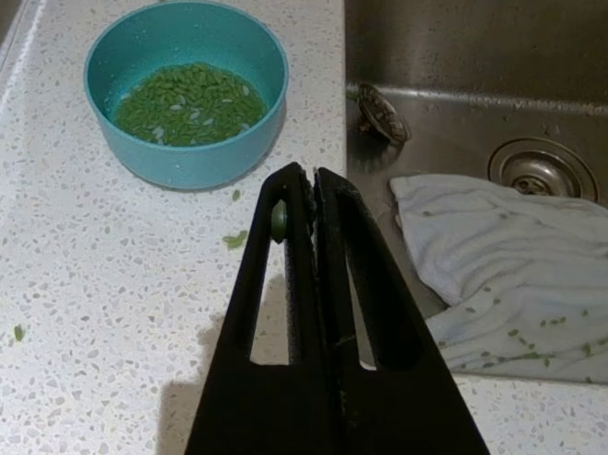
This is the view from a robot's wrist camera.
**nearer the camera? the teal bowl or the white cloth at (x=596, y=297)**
teal bowl

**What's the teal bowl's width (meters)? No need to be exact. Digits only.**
0.10

